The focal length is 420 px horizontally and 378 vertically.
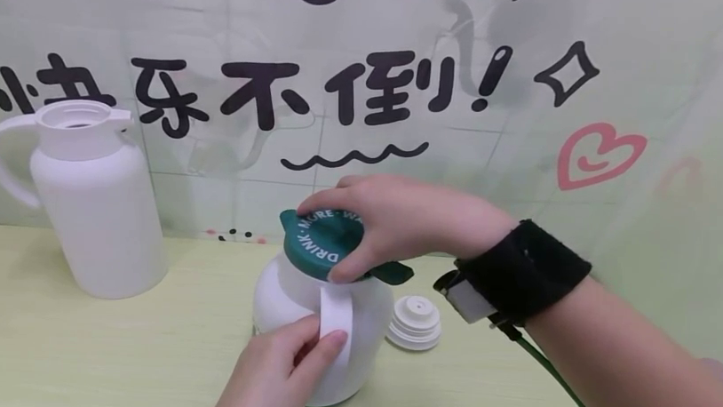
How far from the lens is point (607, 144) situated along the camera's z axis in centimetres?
63.4

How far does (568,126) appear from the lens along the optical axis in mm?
610

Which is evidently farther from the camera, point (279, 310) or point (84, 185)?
point (84, 185)

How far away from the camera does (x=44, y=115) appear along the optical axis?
0.424 meters

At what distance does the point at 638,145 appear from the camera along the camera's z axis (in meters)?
0.644

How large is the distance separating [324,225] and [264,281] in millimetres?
94

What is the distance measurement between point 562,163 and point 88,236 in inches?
25.47

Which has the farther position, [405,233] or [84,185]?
[84,185]

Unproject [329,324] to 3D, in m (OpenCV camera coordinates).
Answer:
(-0.025, 0.107, 0.333)

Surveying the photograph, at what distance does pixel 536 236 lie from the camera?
28.3cm

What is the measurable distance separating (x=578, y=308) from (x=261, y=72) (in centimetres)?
42.2

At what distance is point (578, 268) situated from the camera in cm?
28.1

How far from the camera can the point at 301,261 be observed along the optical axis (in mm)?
353

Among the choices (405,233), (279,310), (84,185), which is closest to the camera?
(405,233)

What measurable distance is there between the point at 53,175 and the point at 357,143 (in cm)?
37.4

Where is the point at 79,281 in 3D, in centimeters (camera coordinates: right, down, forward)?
(-37.9, 11.5, 52.4)

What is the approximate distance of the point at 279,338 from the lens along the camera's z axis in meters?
0.307

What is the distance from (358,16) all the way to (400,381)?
0.475 meters

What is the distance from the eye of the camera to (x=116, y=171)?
1.541 ft

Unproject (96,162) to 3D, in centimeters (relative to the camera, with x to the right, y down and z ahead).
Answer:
(-29.9, -5.2, 45.0)

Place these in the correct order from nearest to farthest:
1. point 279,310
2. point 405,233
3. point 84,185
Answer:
point 405,233, point 279,310, point 84,185

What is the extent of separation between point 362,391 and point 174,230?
406mm
